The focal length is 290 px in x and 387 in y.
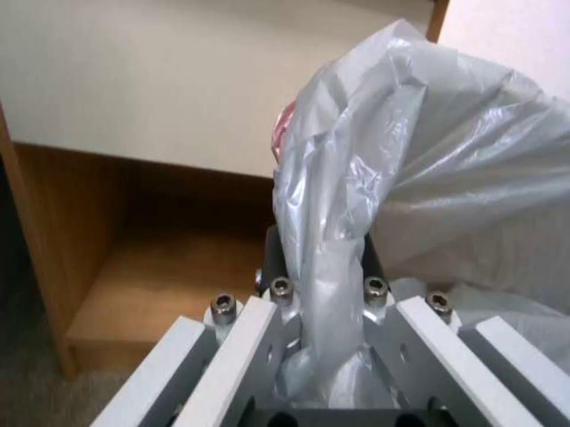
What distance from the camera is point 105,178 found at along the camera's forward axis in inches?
17.78

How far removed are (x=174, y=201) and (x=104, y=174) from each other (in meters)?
0.175

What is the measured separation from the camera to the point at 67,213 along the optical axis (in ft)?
1.170

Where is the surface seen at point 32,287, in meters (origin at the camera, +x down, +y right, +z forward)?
(0.095, -0.427, 0.481)

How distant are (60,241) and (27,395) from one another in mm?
184

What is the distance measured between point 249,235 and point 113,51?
37.7 centimetres

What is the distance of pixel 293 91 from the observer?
259 millimetres

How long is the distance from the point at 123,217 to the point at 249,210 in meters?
0.244

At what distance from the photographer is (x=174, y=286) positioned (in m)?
0.465

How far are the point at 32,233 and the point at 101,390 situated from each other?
20.5 centimetres

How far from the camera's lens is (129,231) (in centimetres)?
52.8

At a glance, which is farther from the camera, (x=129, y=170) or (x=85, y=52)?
(x=129, y=170)

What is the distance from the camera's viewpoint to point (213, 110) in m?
0.259

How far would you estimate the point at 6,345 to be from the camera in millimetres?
422

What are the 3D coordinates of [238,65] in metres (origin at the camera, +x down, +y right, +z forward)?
(-0.095, -0.040, 0.246)

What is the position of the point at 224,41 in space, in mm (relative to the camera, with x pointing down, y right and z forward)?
(-106, -51, 237)

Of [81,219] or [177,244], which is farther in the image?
[177,244]

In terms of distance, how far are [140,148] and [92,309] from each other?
0.253 meters

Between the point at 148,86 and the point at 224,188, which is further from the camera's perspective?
the point at 224,188

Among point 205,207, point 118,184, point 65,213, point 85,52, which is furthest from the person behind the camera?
point 205,207

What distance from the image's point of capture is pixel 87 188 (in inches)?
15.75

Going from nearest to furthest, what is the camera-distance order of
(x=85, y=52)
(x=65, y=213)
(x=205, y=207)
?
(x=85, y=52) → (x=65, y=213) → (x=205, y=207)

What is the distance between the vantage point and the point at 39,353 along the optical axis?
42.6 cm
